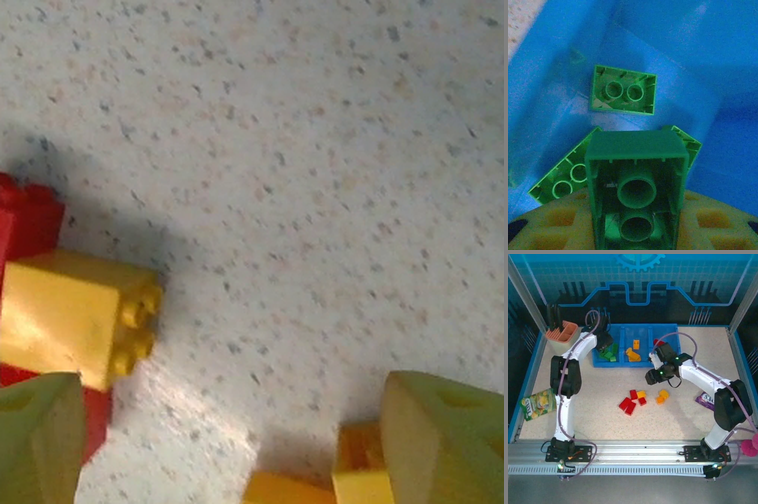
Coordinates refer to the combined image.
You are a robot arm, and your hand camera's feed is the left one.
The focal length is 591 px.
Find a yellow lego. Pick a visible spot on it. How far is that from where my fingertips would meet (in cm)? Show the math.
Where the fingertips would meet: at (232, 402), depth ≈ 9.3 cm
Yellow lego: at (74, 317), depth ≈ 17.5 cm
Forward = object depth - fingertip depth = 17.5 - 9.3 = 8.2 cm
Right of the fingertips ≈ -4.6 cm
Down from the fingertips ≈ 0.5 cm
Straight-line distance = sqrt(forward^2 + right^2 + down^2) = sqrt(8.2^2 + (-4.6)^2 + 0.5^2) = 9.4 cm
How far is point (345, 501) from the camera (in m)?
0.159
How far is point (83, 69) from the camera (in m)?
0.205
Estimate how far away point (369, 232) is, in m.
0.185
